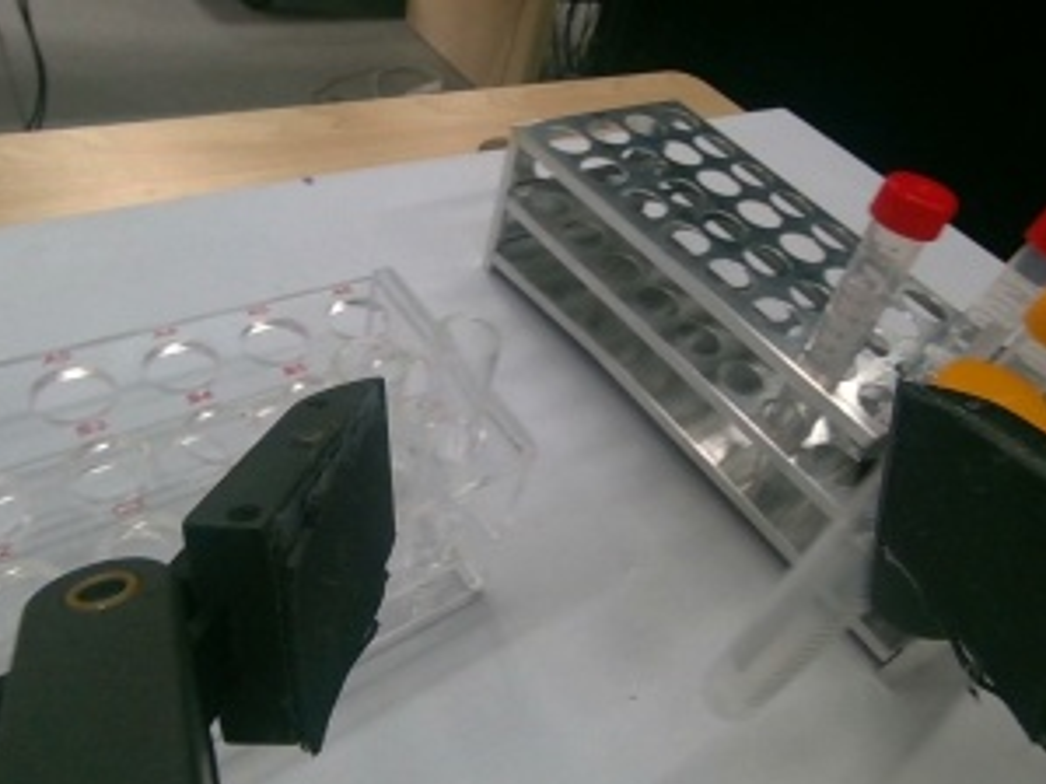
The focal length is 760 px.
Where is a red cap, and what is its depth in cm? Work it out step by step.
Pixel: (911, 208)
Opposite edges: (880, 189), (946, 222)
Size in the image = √((946 − 880)² + (222 − 189)²) = 74 px
Real size ≈ 2.0 cm
Depth = focal length × real size ÷ size in the image = 760 × 2.0 ÷ 74 = 20.5 cm
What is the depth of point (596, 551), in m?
0.269
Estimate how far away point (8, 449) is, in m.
0.160
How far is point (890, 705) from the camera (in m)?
0.256
